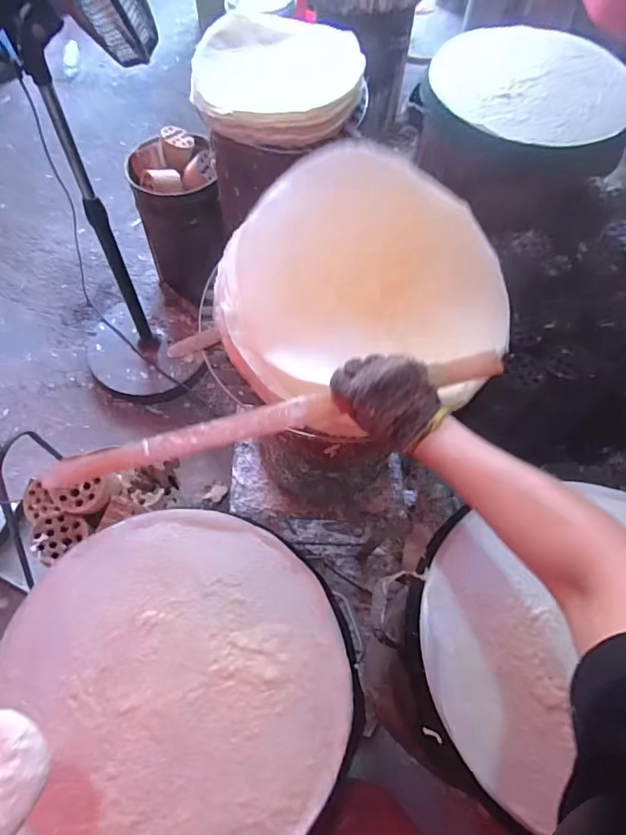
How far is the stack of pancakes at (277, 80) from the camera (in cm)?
111.5
